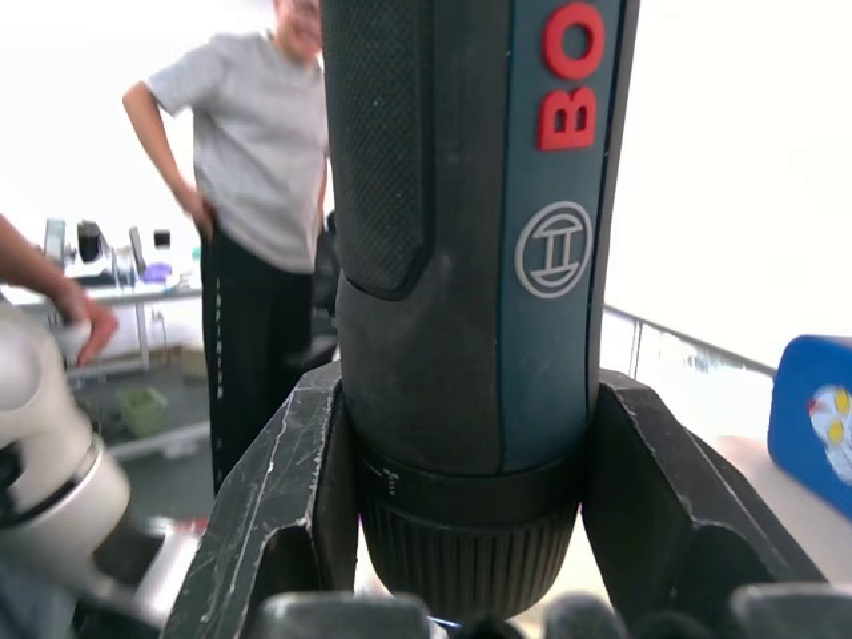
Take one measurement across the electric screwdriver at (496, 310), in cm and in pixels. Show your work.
True span ≈ 3.4 cm
Edges: (338, 310), (601, 310)
Span in pixels = 601 − 338 = 263 px
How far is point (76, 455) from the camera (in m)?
0.271
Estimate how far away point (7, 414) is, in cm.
23.5
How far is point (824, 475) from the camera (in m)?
0.604
